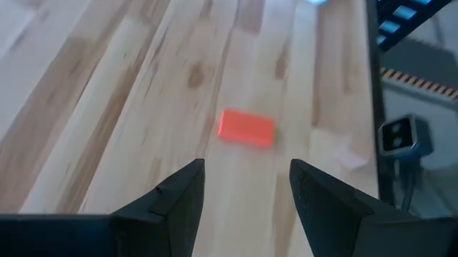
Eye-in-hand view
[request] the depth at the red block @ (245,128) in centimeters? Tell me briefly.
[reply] Close to 25.8 cm.
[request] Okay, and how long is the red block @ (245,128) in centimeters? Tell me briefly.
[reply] It's 6.5 cm long.
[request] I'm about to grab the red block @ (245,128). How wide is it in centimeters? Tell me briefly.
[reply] Something like 3.6 cm.
